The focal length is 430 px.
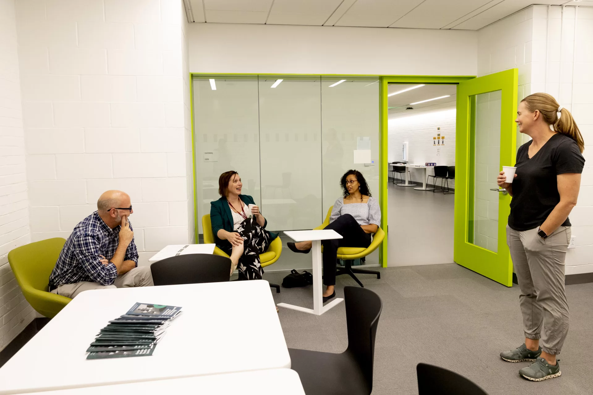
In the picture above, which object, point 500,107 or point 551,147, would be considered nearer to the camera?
point 551,147

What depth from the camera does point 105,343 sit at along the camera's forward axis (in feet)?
5.16

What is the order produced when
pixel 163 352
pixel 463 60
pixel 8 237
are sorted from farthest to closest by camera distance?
pixel 463 60 > pixel 8 237 > pixel 163 352

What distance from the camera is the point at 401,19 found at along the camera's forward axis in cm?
464

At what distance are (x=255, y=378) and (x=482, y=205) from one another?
421 cm

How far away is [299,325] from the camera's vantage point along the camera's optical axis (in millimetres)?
3580

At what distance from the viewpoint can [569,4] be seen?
4250 millimetres

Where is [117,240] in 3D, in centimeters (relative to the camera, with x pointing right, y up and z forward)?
(-128, -30, 306)

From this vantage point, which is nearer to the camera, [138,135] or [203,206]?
[138,135]

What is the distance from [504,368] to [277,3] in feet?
11.8

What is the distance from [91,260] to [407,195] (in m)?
11.1

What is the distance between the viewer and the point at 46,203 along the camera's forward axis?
11.5ft

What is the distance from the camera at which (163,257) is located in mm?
2996

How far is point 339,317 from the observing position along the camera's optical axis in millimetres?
3727

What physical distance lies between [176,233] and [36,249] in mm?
1080

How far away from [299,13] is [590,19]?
9.69 feet

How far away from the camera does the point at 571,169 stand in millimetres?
2459

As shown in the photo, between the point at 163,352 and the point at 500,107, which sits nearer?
the point at 163,352

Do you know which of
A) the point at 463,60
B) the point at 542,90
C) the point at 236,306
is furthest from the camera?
the point at 463,60

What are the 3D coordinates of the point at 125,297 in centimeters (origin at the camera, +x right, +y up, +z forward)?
(-85, -50, 213)

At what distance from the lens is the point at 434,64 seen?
507cm

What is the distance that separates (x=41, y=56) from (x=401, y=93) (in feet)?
28.9

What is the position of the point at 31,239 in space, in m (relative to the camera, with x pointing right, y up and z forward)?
(-2.18, -0.35, 3.52)
